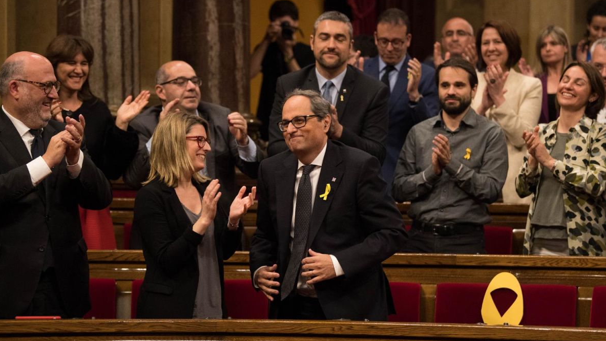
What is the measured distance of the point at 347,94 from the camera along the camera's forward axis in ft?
26.2

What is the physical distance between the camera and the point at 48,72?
6.28 metres

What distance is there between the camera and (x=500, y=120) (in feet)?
30.2

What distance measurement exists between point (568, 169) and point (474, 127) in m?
0.72

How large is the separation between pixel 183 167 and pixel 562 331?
5.83 ft

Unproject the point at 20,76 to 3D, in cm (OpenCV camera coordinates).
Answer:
(-94, -31, 619)

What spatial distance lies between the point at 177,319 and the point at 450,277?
219 cm

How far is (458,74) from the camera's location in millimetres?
8144

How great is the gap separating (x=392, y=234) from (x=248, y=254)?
6.11 ft

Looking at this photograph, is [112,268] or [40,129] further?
[112,268]

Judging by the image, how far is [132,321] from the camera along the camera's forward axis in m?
5.46

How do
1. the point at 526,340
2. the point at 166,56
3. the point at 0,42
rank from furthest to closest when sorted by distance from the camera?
1. the point at 166,56
2. the point at 0,42
3. the point at 526,340

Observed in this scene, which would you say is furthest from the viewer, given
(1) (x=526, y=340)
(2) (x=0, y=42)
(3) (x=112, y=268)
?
(2) (x=0, y=42)

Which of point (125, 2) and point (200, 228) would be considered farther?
point (125, 2)

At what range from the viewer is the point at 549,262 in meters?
7.35

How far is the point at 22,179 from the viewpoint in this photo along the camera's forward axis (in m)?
5.82

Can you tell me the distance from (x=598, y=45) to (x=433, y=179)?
2.02m

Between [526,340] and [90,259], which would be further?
[90,259]

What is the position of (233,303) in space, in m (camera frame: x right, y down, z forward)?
(-0.28, 0.53, 7.39)

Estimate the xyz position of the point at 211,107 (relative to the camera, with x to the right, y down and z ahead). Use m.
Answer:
(-0.42, -0.29, 8.40)

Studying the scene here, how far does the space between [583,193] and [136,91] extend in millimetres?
4082

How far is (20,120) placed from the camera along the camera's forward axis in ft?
20.5

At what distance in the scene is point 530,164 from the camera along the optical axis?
306 inches
